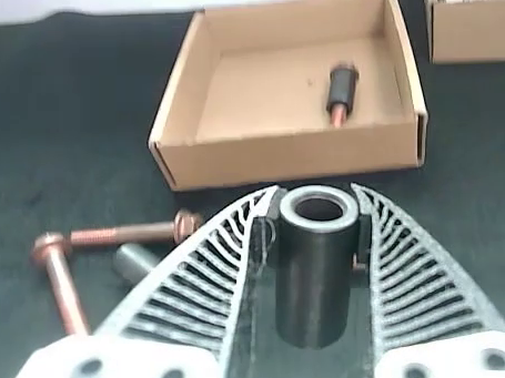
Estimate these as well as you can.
1. To get to the cardboard box @ <242, 116>, does the copper bolt @ <49, 249> need to travel up or down in the frame? Return JSON.
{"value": "up"}
2. The copper bolt @ <49, 249>: which way does the cardboard box @ <242, 116> have to move to get there, right or left? Return JSON.
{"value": "left"}
3. Check this for me: is the cardboard box @ <242, 116> wider than 30 centimeters? Return JSON.
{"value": false}
